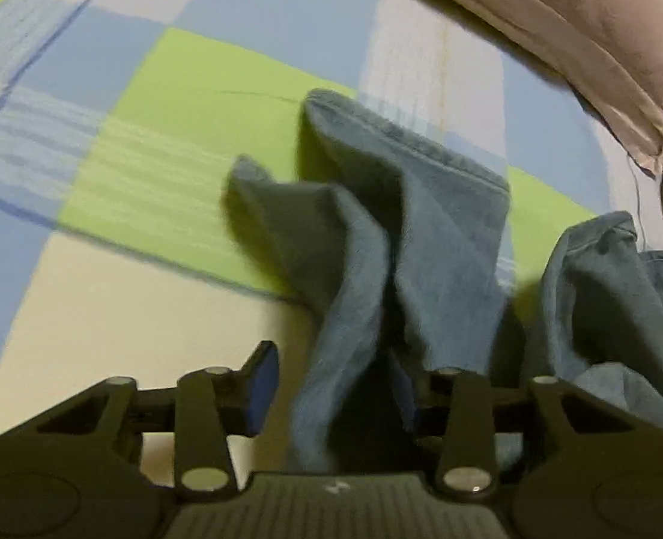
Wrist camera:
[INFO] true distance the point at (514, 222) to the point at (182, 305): 24.8 centimetres.
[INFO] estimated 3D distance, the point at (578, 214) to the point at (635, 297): 12.5 centimetres.
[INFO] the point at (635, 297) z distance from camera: 26.5 centimetres.
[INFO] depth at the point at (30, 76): 21.4 centimetres.
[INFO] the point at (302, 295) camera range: 23.3 centimetres.
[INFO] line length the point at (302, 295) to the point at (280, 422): 6.6 centimetres.
